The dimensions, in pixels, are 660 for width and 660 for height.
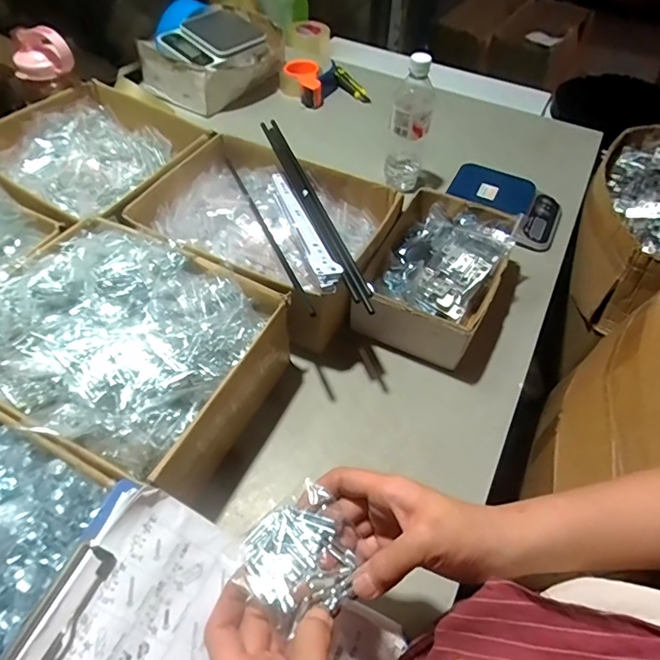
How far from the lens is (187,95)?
101.9cm

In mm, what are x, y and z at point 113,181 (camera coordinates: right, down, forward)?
(-368, -251, 796)

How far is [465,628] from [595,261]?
69.2 centimetres

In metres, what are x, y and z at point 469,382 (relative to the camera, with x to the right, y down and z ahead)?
(0.189, 0.071, 0.639)

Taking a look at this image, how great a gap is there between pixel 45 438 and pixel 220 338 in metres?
0.190

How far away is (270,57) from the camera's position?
110.8 cm

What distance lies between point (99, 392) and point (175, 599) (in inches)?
8.20

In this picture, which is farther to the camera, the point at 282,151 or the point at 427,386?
the point at 282,151

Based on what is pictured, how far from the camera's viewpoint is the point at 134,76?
1.100 metres

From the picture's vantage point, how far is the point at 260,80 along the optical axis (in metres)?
1.095

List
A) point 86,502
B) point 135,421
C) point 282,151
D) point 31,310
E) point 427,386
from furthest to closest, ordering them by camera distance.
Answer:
1. point 282,151
2. point 427,386
3. point 31,310
4. point 135,421
5. point 86,502

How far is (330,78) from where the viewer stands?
1.144 m

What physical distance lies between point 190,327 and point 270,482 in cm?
20.2

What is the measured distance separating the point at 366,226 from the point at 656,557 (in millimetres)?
531

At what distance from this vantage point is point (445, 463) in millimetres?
586

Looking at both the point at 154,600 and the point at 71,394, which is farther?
the point at 71,394

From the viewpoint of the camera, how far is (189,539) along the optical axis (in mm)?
383

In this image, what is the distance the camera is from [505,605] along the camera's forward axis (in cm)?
29.4

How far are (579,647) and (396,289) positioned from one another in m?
0.469

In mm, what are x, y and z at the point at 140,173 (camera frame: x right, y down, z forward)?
(-331, -273, 820)

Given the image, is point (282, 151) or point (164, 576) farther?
point (282, 151)

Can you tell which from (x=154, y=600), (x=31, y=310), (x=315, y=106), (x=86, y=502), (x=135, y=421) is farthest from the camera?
(x=315, y=106)

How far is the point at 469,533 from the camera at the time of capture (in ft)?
1.035
